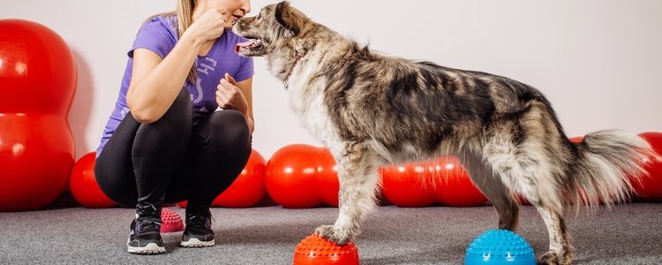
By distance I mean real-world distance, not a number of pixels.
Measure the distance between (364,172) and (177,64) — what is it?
0.81m

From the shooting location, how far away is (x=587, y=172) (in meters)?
2.24

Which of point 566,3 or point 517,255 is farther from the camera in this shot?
point 566,3

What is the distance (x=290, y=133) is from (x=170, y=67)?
2.62m

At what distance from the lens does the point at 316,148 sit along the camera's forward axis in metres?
4.35

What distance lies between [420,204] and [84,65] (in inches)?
116

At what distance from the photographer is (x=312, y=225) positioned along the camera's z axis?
132 inches

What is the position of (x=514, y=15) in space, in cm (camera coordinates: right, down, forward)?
(140, -90, 458)

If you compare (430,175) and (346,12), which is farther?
(346,12)

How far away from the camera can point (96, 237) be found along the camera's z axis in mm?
2967

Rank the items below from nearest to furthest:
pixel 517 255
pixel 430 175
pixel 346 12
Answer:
pixel 517 255, pixel 430 175, pixel 346 12

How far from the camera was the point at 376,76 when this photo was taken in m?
2.33

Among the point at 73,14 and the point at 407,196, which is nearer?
the point at 407,196

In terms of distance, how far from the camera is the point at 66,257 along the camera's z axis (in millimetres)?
2398

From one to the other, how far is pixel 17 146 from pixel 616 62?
4.40 meters

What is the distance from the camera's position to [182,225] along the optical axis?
10.5 ft

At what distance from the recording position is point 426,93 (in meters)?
2.30

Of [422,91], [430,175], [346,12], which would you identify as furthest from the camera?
[346,12]

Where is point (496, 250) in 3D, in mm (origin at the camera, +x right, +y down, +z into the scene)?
(534, 380, 1928)

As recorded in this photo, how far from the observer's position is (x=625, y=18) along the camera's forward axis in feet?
14.9

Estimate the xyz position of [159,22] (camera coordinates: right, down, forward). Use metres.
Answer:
(-0.72, -0.46, 2.52)

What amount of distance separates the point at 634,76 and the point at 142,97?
3.80 m

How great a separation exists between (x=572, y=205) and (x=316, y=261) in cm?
102
